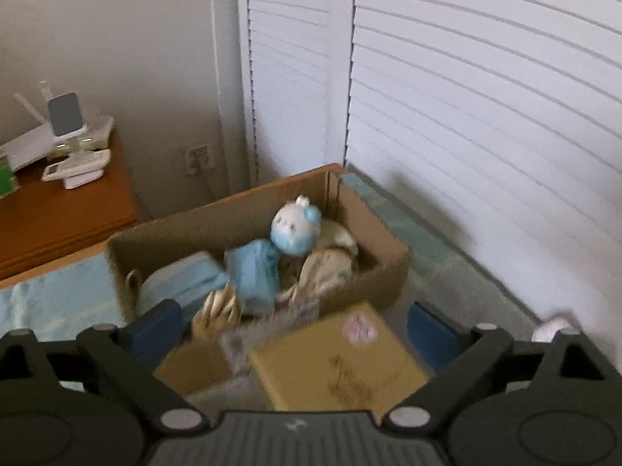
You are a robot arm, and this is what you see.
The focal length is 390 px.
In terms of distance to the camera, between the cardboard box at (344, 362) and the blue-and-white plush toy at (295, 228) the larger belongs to the blue-and-white plush toy.
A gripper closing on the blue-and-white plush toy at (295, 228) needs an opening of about 4.4 centimeters.
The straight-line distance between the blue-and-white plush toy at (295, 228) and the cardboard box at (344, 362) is 14.4 centimeters.
